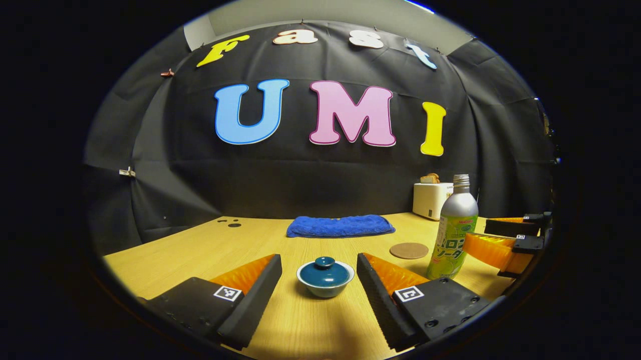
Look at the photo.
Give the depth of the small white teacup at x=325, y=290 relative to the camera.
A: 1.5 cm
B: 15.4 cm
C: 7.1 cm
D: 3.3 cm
B
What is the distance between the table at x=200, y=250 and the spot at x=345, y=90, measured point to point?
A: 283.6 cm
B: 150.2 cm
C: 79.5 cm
C
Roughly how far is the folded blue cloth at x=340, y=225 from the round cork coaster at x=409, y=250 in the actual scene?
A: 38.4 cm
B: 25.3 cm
B
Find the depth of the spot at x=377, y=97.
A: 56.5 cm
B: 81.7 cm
A
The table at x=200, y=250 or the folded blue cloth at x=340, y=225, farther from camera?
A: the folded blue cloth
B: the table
A
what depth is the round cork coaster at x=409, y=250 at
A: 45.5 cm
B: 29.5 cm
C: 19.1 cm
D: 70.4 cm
B
